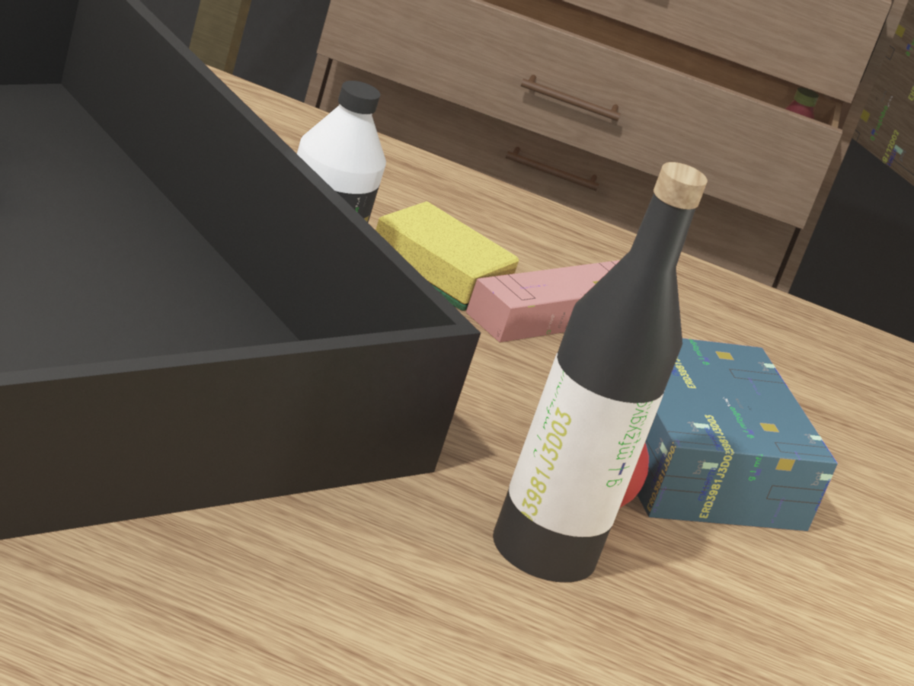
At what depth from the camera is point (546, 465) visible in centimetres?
149.1

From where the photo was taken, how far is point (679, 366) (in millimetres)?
1707

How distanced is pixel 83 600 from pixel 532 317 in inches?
21.73

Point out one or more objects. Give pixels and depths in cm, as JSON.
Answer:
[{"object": "box", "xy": [733, 443], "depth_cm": 162.7}, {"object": "bottle", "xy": [601, 397], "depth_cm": 145.4}]

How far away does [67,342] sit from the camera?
1.605 metres

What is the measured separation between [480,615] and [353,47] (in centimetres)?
159.4

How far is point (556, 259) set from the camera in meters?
1.952

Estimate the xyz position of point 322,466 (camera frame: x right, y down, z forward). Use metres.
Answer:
(-0.092, 0.085, 1.529)

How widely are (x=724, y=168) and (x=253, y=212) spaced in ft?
4.217

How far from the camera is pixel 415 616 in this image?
4.752 ft

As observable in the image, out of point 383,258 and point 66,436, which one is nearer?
point 66,436

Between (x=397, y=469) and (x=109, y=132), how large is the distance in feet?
1.623

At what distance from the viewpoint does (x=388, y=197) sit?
6.440ft

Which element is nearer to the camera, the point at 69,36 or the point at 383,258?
the point at 383,258

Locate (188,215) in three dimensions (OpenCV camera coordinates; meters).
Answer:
(-0.219, -0.104, 1.813)

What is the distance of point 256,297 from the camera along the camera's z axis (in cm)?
173.9

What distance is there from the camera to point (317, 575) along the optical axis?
1.457 meters
